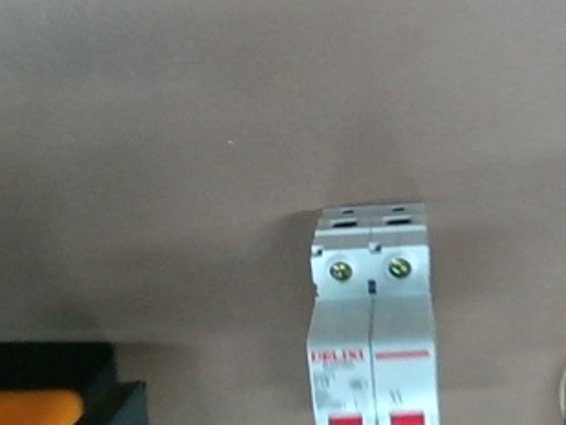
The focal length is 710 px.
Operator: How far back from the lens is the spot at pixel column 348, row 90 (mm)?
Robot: 238
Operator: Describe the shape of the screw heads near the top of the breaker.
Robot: The screw heads are round.
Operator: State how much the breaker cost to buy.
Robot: I can't tell the breaker's price from a photo.
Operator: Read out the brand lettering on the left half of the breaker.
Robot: DELIXI
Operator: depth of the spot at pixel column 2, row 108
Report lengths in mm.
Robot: 261
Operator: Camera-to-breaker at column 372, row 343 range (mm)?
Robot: 199
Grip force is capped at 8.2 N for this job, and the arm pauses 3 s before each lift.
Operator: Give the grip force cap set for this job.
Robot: 8.2 N
